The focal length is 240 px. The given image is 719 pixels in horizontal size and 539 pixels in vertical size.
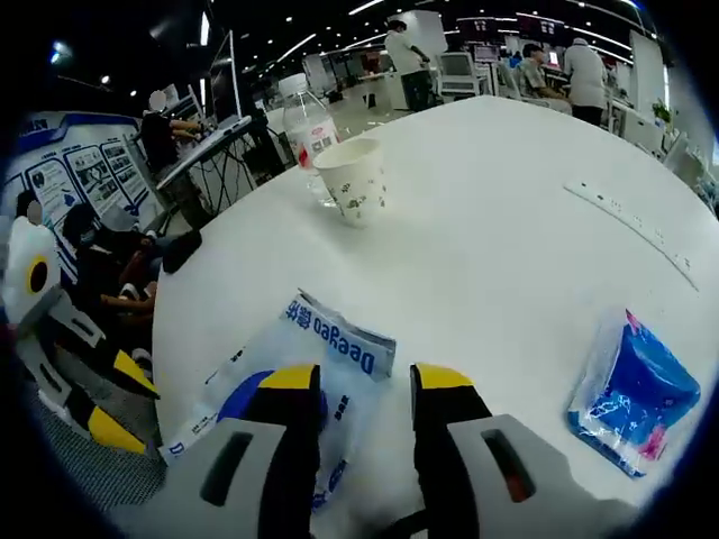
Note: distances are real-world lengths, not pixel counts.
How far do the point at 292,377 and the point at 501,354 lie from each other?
0.127m

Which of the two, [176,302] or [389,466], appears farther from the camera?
[176,302]

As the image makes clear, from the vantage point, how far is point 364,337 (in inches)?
5.59

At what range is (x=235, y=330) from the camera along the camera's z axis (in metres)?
0.198

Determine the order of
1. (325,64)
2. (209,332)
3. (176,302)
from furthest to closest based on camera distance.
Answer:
(325,64)
(176,302)
(209,332)

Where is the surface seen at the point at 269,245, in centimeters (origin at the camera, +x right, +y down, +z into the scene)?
(-11.6, -2.5, 27.7)

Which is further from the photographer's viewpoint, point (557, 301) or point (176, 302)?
point (176, 302)

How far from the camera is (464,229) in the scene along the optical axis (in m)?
0.212

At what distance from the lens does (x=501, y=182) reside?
0.820 feet

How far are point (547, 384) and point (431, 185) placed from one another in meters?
0.248

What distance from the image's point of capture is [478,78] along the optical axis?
5.571 feet

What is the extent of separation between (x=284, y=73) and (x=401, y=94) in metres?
3.044

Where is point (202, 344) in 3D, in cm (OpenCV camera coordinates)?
(-16.5, 8.1, 19.5)

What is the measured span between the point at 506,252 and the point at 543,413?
137mm

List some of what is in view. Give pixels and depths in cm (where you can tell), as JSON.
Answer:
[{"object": "small blue soft packet", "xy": [635, 392]}, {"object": "red label", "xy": [306, 127], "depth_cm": 21.8}]

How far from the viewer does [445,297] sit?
17.1 cm

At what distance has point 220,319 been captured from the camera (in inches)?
8.36

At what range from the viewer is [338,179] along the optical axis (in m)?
0.204
